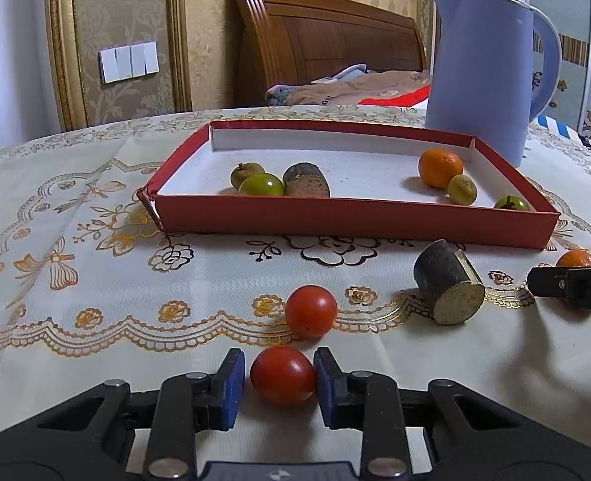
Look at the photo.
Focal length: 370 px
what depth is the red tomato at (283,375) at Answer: Roughly 5.2 inches.
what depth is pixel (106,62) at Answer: Roughly 31.0 inches.
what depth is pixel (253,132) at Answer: Roughly 16.3 inches.
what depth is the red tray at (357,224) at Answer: Roughly 10.2 inches.
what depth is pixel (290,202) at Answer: Roughly 9.8 inches.
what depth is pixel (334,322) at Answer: Roughly 7.8 inches.
